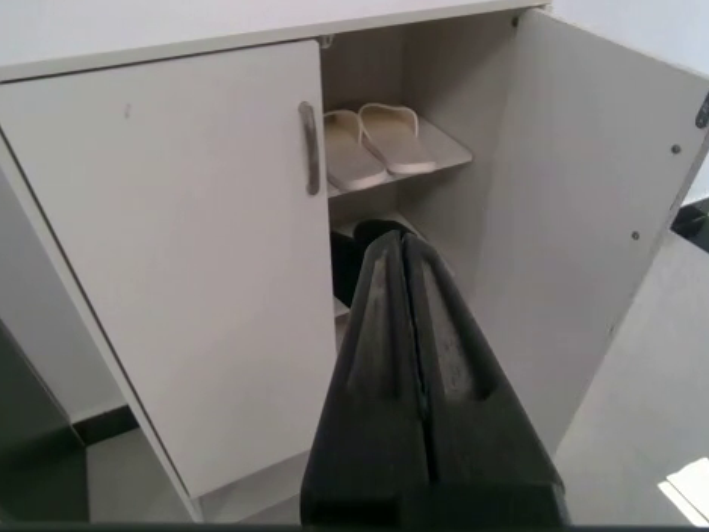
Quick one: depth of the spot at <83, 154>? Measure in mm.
407
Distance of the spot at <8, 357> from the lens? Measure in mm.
747
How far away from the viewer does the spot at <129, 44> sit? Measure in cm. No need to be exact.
38
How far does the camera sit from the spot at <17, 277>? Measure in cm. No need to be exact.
73
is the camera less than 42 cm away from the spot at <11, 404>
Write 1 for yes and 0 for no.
0
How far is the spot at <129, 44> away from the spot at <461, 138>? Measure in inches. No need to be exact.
17
